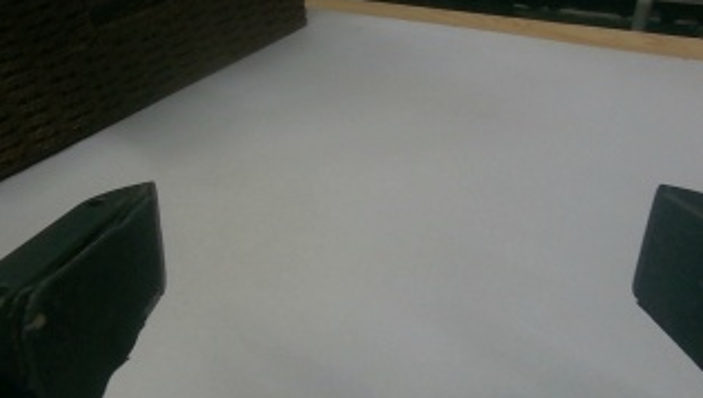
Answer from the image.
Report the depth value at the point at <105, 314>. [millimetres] approximately 74mm
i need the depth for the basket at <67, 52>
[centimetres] approximately 34.6cm
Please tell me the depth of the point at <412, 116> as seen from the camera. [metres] approximately 0.349m
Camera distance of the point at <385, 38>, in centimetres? approximately 46.6cm
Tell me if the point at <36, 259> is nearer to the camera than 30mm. no
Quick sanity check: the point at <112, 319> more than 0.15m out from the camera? no
